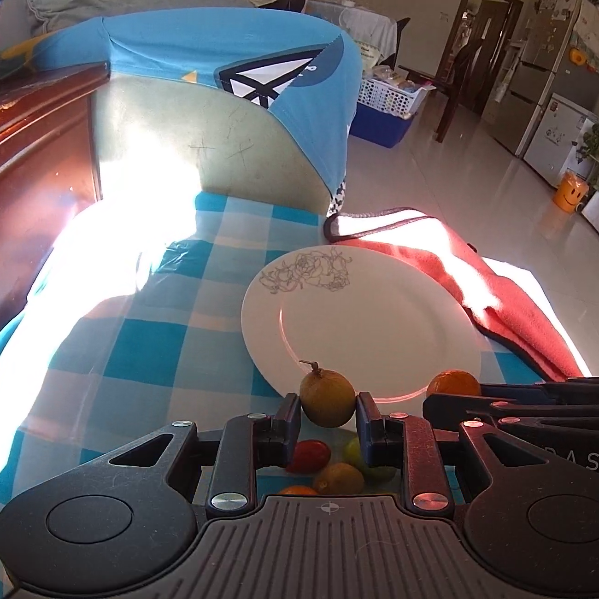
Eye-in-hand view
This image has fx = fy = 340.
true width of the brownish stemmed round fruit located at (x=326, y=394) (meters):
0.025
